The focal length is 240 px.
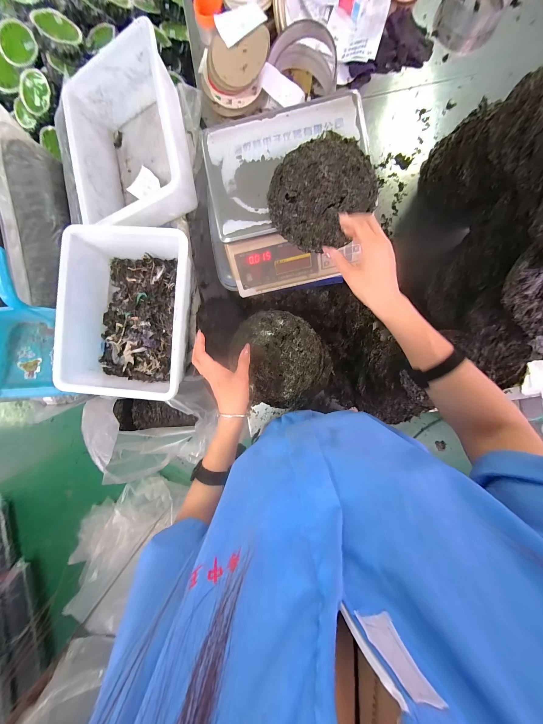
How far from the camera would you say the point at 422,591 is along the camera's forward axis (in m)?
0.159

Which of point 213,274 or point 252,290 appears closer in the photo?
point 252,290

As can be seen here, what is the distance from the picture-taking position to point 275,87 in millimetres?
615

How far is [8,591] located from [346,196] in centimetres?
246.4

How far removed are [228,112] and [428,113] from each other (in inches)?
23.94

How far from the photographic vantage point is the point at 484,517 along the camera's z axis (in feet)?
0.674

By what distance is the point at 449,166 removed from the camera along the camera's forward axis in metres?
0.590

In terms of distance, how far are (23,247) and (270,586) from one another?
90.1cm

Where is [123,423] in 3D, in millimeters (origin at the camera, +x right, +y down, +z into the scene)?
(-632, 262, 1019)

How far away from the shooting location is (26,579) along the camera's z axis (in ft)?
4.725

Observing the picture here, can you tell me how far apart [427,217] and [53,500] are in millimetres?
2425

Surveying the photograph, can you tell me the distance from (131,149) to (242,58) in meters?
0.346

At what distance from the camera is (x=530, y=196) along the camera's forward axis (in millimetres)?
446

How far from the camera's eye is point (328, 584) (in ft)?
0.573

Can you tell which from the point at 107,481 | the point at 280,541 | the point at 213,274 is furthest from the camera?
the point at 107,481

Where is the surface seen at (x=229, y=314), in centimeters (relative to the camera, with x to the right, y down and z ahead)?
(-11.4, -12.9, 64.5)

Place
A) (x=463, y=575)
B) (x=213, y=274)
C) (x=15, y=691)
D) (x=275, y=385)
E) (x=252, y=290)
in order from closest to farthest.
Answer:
(x=463, y=575) < (x=275, y=385) < (x=252, y=290) < (x=213, y=274) < (x=15, y=691)

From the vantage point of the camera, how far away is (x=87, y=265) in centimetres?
54.2

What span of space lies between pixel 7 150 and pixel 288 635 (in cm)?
109.9

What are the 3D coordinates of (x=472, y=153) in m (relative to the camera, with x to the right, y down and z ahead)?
(0.461, -0.480, 0.549)

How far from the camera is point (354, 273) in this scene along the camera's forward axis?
36.2cm

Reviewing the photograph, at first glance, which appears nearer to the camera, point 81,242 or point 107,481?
point 81,242

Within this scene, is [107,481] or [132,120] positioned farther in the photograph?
[107,481]
